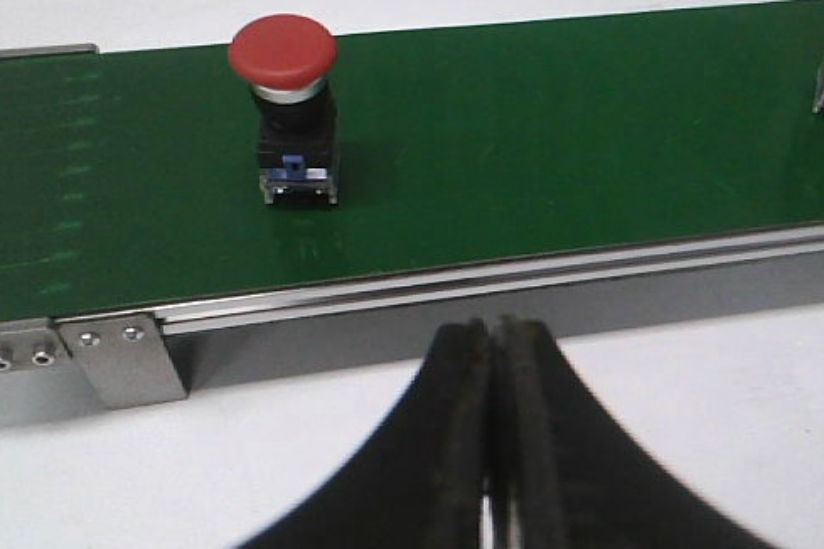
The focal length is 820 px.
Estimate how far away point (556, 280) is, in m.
0.35
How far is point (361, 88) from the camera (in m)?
0.39
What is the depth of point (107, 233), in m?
0.33
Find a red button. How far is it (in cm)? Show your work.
Position in the image: (280, 53)
Edges: (230, 52), (336, 52)
Apparent span = 336 - 230 = 106 px
Actual span ≈ 3.7 cm
Depth = focal length * actual span / apparent span = 820 * 3.7 / 106 = 28.6 cm
